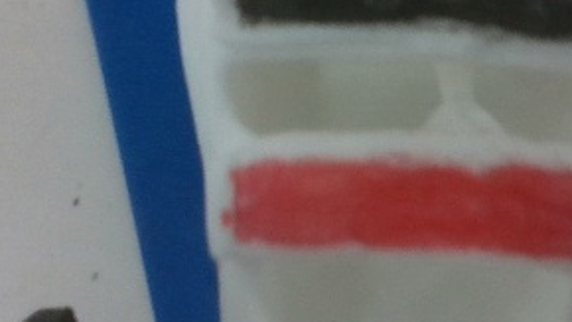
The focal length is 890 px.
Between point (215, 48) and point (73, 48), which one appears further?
point (73, 48)

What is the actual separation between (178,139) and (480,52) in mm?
52

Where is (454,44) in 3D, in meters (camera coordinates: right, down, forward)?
(0.016, -0.011, 0.082)

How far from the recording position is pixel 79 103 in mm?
120

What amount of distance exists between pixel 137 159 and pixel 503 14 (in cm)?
6.0

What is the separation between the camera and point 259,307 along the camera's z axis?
89mm

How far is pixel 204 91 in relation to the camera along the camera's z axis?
8.9cm

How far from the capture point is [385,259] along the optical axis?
0.281 feet

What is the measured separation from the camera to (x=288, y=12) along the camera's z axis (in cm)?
8.2

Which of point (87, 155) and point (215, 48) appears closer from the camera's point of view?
point (215, 48)

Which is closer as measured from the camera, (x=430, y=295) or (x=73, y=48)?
(x=430, y=295)

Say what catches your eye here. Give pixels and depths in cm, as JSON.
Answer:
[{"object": "mat", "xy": [135, 80], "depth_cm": 11.7}, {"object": "shoe", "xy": [429, 210], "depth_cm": 8.4}]

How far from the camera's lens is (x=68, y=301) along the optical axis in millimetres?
138

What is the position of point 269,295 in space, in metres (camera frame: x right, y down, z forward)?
(-0.002, 0.013, 0.089)

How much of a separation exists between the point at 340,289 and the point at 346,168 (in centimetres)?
1.2

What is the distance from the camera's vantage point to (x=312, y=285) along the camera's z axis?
0.287 feet

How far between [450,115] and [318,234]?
1.7 centimetres

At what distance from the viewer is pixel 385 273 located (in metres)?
0.086
